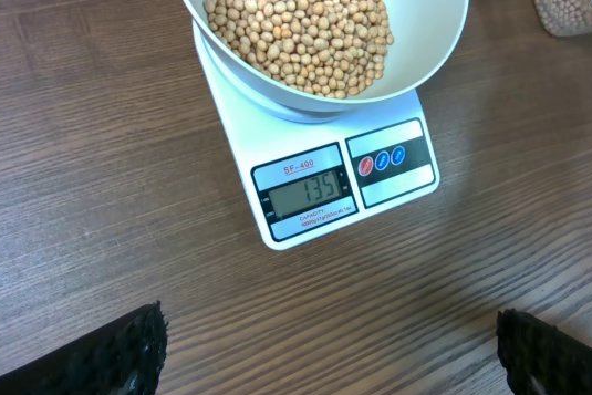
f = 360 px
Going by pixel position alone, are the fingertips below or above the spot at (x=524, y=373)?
above
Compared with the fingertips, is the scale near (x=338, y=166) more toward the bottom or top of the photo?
top
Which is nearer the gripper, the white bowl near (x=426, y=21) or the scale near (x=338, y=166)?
the scale
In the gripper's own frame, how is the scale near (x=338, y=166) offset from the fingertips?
0.2 cm left, 2.2 cm down, 17.8 cm forward
